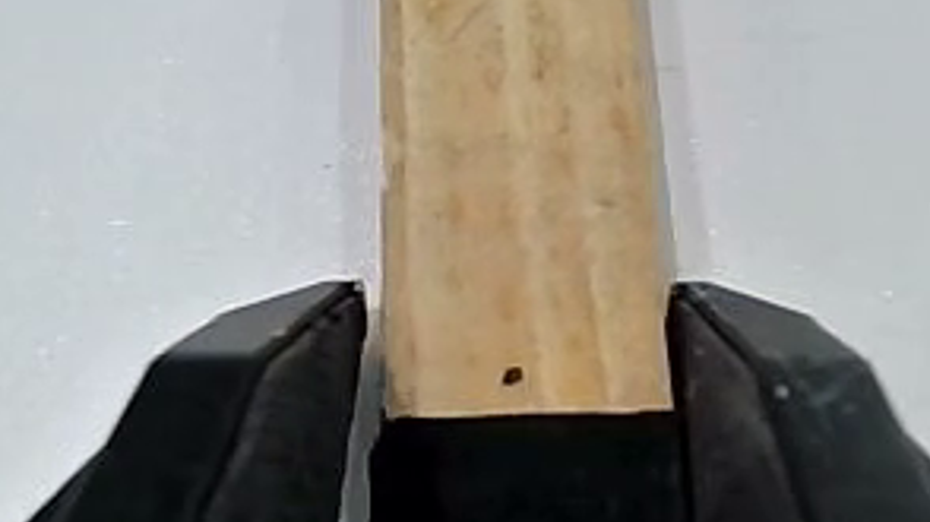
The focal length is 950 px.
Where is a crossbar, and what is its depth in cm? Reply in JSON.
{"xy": [510, 23], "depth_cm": 10.3}
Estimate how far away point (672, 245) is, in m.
0.109
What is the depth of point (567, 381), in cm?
9.2
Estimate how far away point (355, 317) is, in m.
0.097
